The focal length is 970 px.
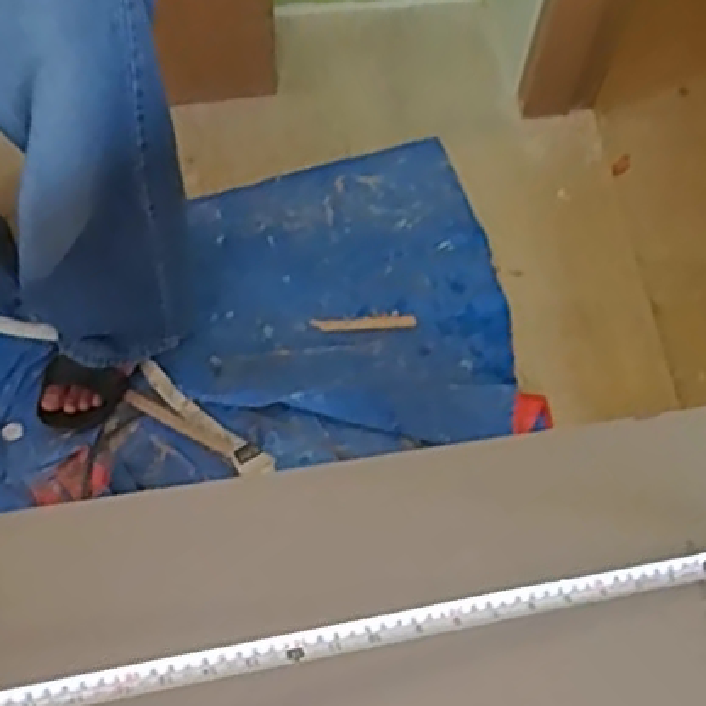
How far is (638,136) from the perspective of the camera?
1728 millimetres

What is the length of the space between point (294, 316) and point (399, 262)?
0.187 m

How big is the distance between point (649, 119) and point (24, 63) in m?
1.249

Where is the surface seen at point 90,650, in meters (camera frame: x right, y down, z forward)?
(-0.170, 0.193, 0.622)

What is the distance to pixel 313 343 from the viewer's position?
1.423 meters

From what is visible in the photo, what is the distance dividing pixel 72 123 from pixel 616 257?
0.944 m

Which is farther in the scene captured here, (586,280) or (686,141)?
(686,141)

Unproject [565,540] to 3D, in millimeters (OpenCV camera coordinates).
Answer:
(143, 126, 660)

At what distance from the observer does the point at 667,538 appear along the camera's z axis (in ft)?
2.170

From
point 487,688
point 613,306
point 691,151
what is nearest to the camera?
point 487,688

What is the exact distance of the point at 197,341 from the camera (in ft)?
4.634

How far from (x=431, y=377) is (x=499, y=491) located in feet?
2.385

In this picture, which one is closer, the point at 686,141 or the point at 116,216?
the point at 116,216

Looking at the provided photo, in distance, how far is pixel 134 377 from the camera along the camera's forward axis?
137.8 centimetres

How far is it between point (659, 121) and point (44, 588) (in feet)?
4.694

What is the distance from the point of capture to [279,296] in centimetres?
146.4

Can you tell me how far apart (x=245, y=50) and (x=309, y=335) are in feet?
1.532

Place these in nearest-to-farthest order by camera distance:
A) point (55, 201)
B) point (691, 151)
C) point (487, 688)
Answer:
point (487, 688) < point (55, 201) < point (691, 151)

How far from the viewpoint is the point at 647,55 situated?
5.808 feet

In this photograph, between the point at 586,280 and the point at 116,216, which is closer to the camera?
the point at 116,216

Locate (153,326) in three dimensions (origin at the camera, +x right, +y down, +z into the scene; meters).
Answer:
(-0.265, -0.035, 1.284)

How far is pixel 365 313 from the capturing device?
145.0 centimetres

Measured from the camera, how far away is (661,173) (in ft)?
5.617
